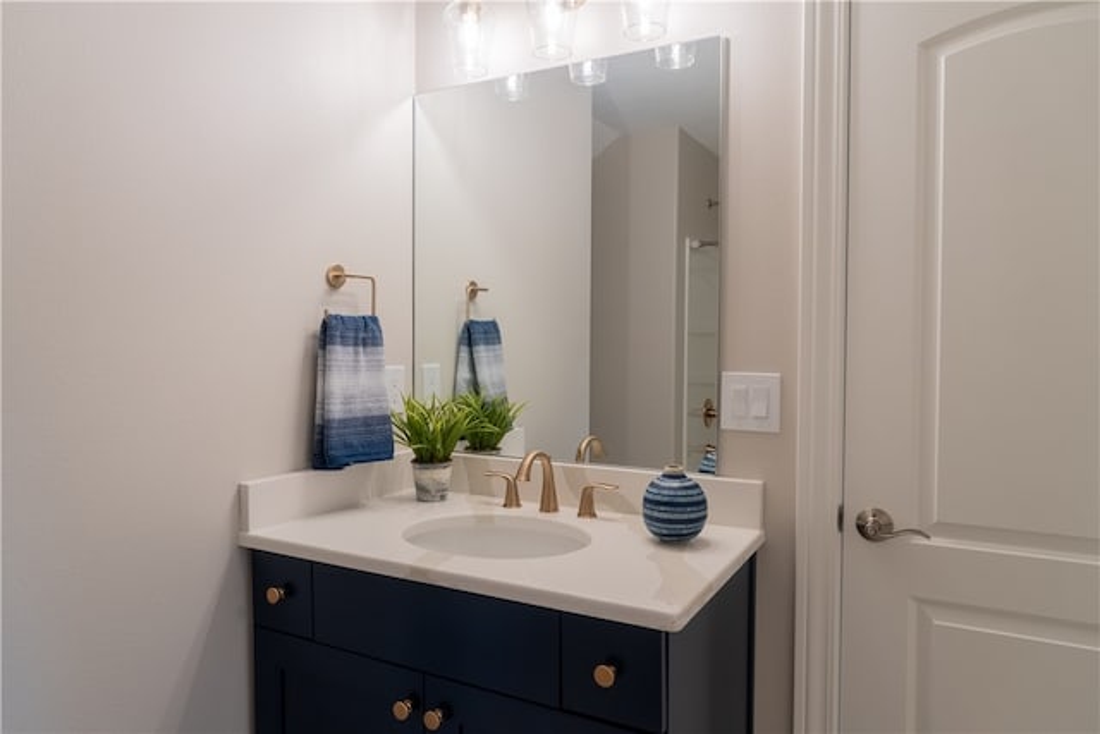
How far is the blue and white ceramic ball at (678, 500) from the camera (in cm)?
136.2
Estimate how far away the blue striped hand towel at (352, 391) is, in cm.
164.4
